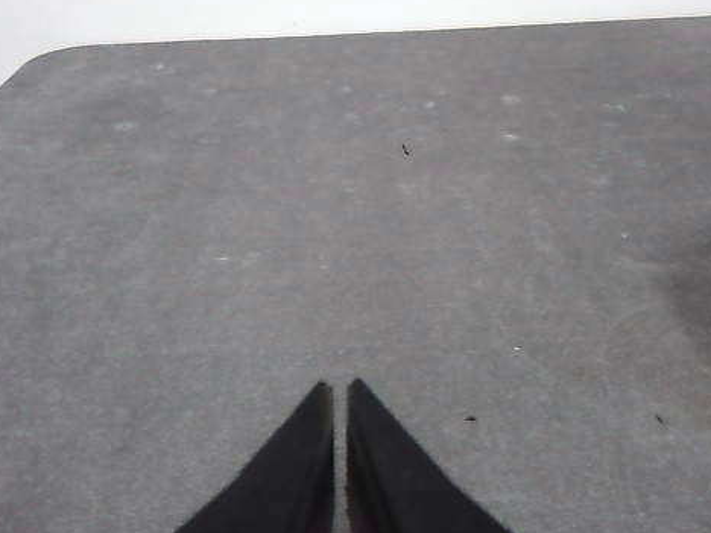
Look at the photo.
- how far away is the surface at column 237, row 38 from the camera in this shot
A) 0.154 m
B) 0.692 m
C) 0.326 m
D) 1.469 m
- B
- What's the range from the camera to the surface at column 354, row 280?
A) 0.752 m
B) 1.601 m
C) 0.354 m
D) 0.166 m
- C
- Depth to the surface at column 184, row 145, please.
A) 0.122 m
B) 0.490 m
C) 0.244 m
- B
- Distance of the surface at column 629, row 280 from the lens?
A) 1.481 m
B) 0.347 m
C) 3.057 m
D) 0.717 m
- B
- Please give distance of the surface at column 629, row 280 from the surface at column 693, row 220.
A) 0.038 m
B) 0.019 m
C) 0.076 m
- C
